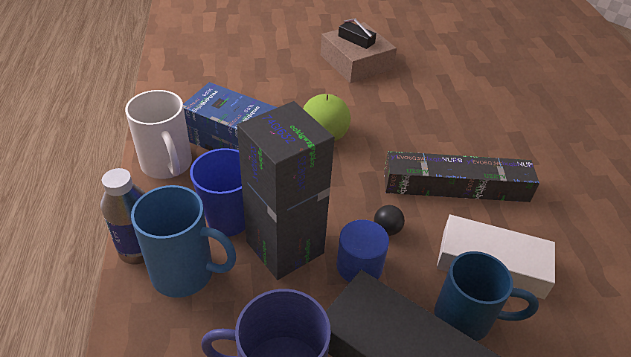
> Which of the cylinder at pixel (x=362, y=249) and the spot at (x=438, y=166) is at the front, depth-wise? Answer in a sentence.
Between the cylinder at pixel (x=362, y=249) and the spot at (x=438, y=166), the lens is nearest to the cylinder at pixel (x=362, y=249).
> How far is the cup at pixel (x=220, y=178) from me, looking through this camera? Answer in a sentence.
The cup at pixel (x=220, y=178) is at a depth of 68.4 cm.
> The ball at pixel (x=390, y=219) is how far from the camera? Answer in a sentence.
The depth of the ball at pixel (x=390, y=219) is 66.7 cm.
> Assess if the spot at (x=80, y=45) is at a larger distance from the camera than the bottle at pixel (x=120, y=212).
yes
> So how far is the cup at pixel (x=220, y=178) from the bottle at pixel (x=120, y=212)? Answer in a sentence.
The vector from the cup at pixel (x=220, y=178) to the bottle at pixel (x=120, y=212) has a length of 14.3 cm.
> How far from the camera would you say the spot at (x=423, y=321) is? Answer in a sentence.
The camera sees the spot at (x=423, y=321) at a depth of 55.2 cm.
> How far from the camera would you say the spot at (x=419, y=331) is? Answer in a sentence.
The picture puts the spot at (x=419, y=331) at a depth of 54.4 cm.
> Camera-to-spot at (x=336, y=13) range? Answer in a sentence.
As far as I can tell, the spot at (x=336, y=13) is 110.3 cm from the camera.
